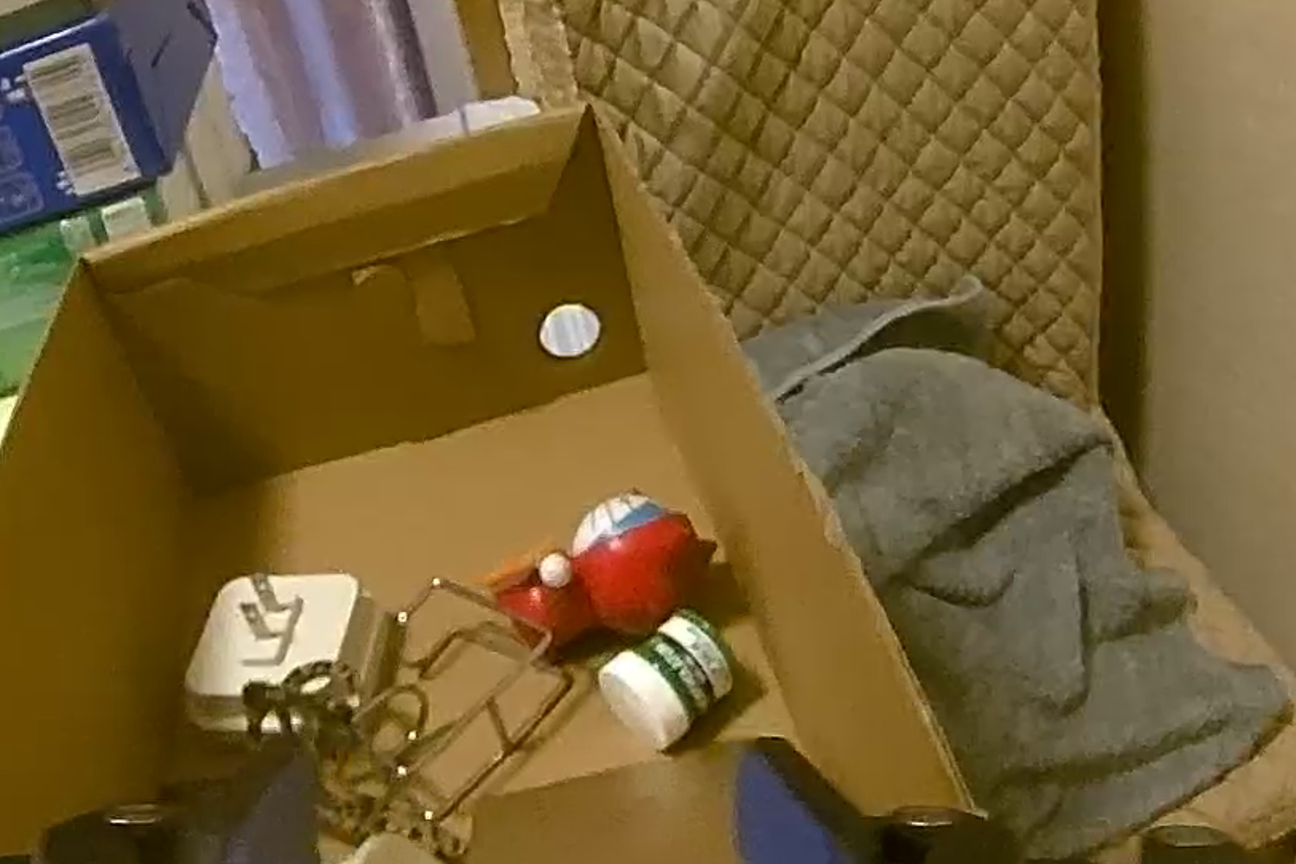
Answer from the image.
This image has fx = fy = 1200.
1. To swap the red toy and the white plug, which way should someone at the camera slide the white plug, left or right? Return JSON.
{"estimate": "right"}
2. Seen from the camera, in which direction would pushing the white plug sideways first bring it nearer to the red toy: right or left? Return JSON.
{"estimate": "right"}
